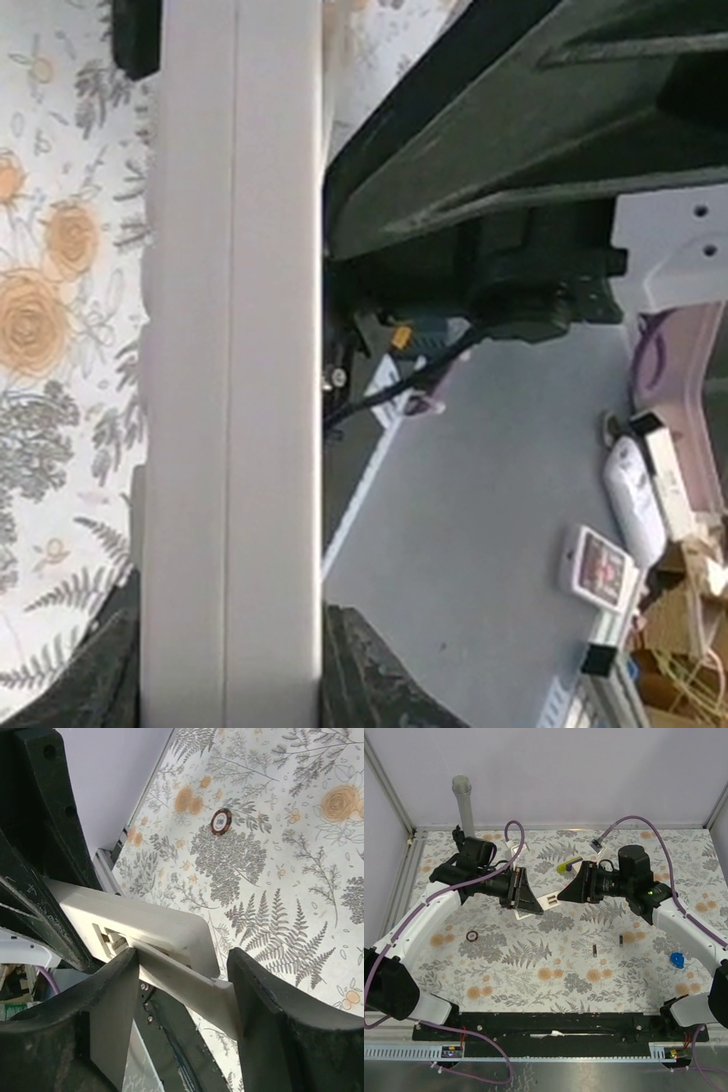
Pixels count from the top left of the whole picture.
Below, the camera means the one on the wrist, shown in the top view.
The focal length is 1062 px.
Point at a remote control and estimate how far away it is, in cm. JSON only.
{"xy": [225, 313], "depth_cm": 11.7}
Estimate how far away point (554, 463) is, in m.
0.83
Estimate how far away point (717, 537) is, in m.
3.24
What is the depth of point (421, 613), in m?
0.68
